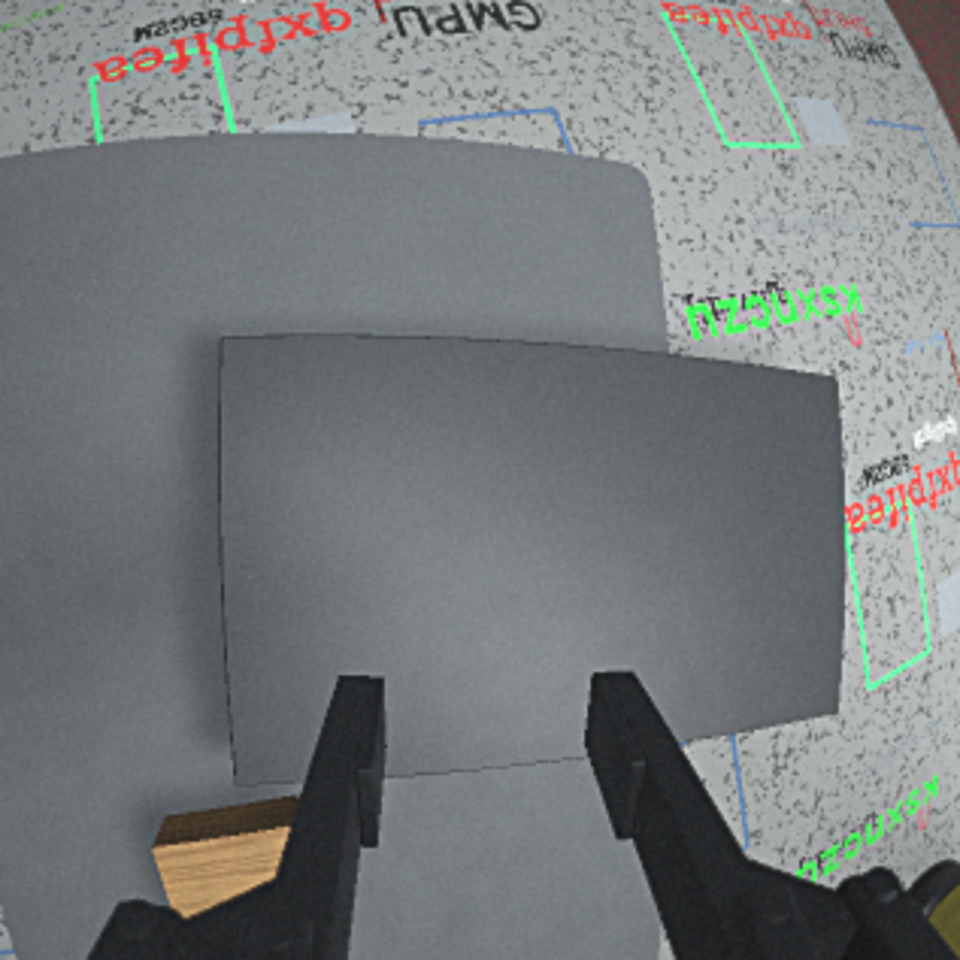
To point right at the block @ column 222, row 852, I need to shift 7.7 cm to the left and 9.0 cm down.
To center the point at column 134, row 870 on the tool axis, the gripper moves 12.0 cm to the left and 11.7 cm down.
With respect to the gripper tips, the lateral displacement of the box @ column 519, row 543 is 1.8 cm to the right.
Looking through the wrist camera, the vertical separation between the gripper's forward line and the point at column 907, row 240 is 13.5 cm up.
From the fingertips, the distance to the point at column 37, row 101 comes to 28.2 cm.
